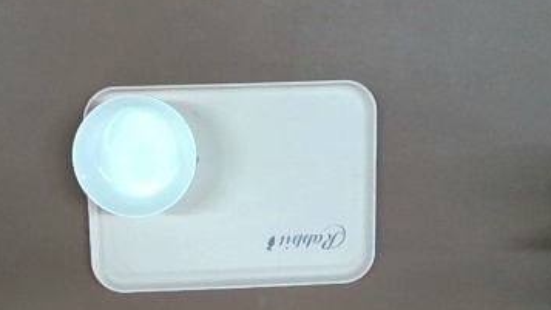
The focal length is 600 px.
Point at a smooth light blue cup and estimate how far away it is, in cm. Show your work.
Location: (135, 142)
Edges: (73, 155), (195, 155)
Span in pixels = 195 - 73 = 122 px
Physical span: about 11.8 cm
Depth = focal length * physical span / span in pixels = 600 * 11.8 / 122 = 58.0 cm
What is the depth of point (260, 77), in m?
0.625
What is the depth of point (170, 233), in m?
0.643
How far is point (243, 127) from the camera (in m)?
0.631
